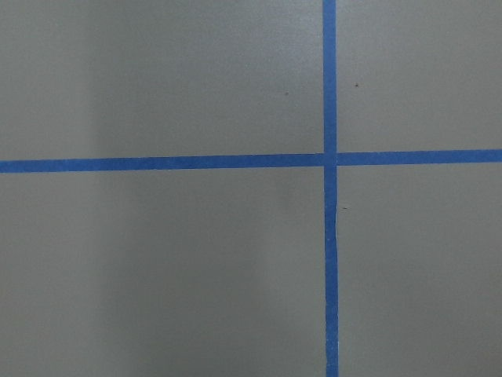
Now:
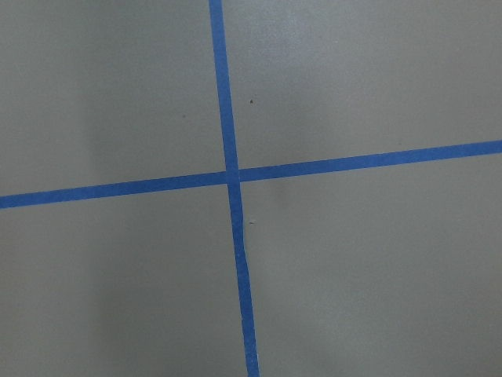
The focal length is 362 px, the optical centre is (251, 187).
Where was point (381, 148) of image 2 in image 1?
[484, 143]
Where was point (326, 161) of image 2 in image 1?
[427, 152]
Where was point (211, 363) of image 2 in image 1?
[290, 347]
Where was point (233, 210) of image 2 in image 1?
[327, 194]
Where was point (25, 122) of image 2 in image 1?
[124, 86]
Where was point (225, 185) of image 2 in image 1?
[321, 168]
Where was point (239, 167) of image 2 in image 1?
[338, 151]
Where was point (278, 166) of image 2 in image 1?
[378, 153]
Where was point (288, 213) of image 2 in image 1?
[383, 201]
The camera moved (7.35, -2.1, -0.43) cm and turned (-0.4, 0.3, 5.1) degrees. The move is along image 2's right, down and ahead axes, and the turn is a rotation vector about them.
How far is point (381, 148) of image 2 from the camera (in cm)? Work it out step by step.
In image 1: (484, 143)
Lens distortion: small
Corrected for the turn = (484, 143) rotated by (0.4, -0.3, -5.1) degrees = (477, 120)
Shift in x = 477 − 381 = 96 px
Pixels from centre = 477 − 251 = 226 px
Depth = (focal length × move right − pixels from centre × move ahead) / shift = (362 × 7.35 − 226 × (-0.43)) / 96 = (2660.7 − (-97.18)) / 96 = 2757.88 / 96 = 28.7 cm
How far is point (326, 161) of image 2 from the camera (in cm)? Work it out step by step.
In image 1: (427, 152)
Lens distortion: small
Corrected for the turn = (427, 152) rotated by (0.4, -0.3, -5.1) degrees = (421, 134)
Shift in x = 421 − 326 = 95 px
Pixels from centre = 421 − 251 = 170 px
Depth = (focal length × move right − pixels from centre × move ahead) / shift = (362 × 7.35 − 170 × (-0.43)) / 95 = (2660.7 − (-73.1)) / 95 = 2733.8 / 95 = 28.8 cm
